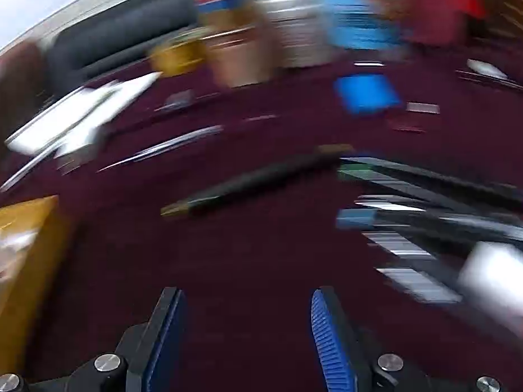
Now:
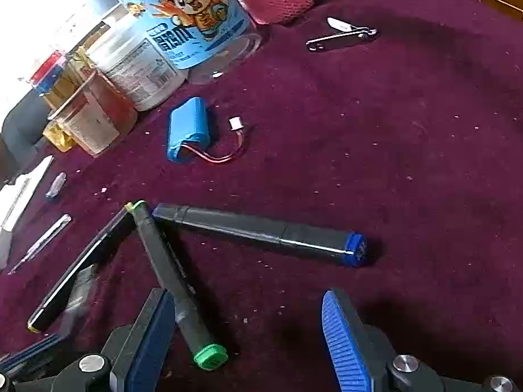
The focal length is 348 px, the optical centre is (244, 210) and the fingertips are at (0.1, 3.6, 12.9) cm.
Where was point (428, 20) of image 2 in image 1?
out of view
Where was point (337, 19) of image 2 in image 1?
[481, 64]
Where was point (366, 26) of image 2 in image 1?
[515, 81]
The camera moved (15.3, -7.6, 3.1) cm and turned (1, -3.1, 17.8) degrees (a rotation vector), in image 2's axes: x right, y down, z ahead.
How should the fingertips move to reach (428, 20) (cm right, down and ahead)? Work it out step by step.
Match in image 1: out of view, so can't triangulate
Depth: about 19.2 cm
Right of the camera: about 12.9 cm
Down from the camera: about -13.3 cm
Offset = (right, down, depth) - fingertips = (12.9, -13.3, 19.2) - (0.1, 3.6, 12.9) = (12.8, -16.9, 6.3) cm
If I closed now, would that point be between the fingertips? no
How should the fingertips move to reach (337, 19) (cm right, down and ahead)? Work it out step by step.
Match in image 1: (481, 64)
Lens distortion: too large to triangulate
Depth: about 26.4 cm
Right of the camera: about 8.2 cm
Down from the camera: about -16.8 cm
Offset = (right, down, depth) - fingertips = (8.2, -16.8, 26.4) - (0.1, 3.6, 12.9) = (8.1, -20.4, 13.5) cm
If I closed now, would that point be between the fingertips? no
